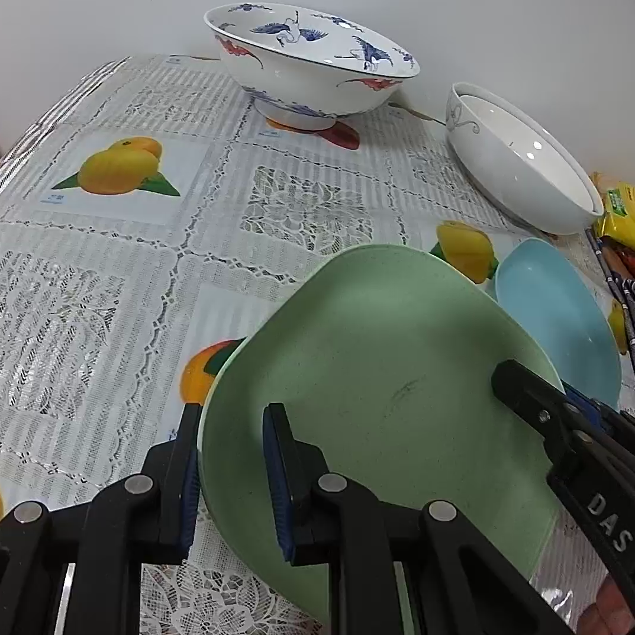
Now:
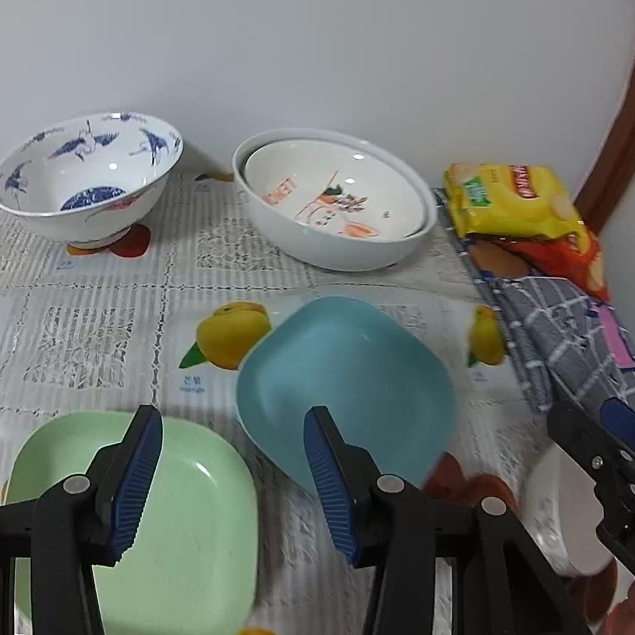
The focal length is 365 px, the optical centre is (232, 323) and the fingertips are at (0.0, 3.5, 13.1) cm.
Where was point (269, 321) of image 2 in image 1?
[492, 247]
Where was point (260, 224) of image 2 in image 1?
[478, 158]
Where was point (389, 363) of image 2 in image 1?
[585, 320]
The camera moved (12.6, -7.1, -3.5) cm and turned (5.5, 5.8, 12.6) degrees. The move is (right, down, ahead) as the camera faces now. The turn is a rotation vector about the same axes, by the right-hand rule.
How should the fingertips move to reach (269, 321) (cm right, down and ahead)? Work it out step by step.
Match in image 1: (492, 247)
Lens distortion: too large to triangulate
Depth by eye: about 27.5 cm
Right of the camera = (x - centre x) * depth / focal length = (269 - 232) * 27.5 / 365 = 2.8 cm
Down from the camera = (y - centre y) * depth / focal length = (321 - 323) * 27.5 / 365 = -0.2 cm
Offset = (right, down, depth) - fingertips = (2.8, -0.2, 27.5) - (0.0, 3.5, 13.1) = (2.8, -3.7, 14.4) cm
Between the fingers? no
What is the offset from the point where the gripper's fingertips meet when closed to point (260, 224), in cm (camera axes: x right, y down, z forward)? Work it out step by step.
Match in image 1: (478, 158)
Lens distortion: too large to triangulate
Depth by eye: about 28.9 cm
Right of the camera: about 2.2 cm
Down from the camera: about -8.0 cm
Offset = (right, down, depth) - fingertips = (2.2, -8.0, 28.9) - (0.0, 3.5, 13.1) = (2.2, -11.5, 15.8) cm
Between the fingers? no
